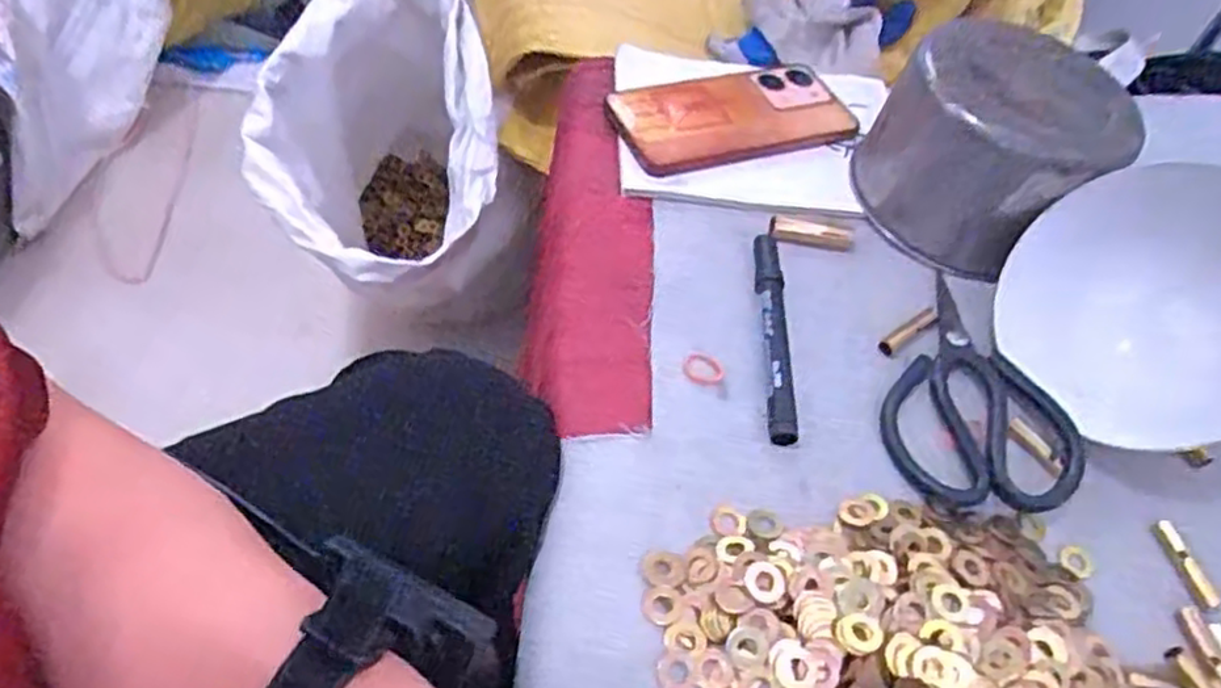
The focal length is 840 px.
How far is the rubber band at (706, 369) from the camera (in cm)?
44.1
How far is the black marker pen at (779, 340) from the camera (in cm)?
45.0
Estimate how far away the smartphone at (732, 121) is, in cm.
55.6
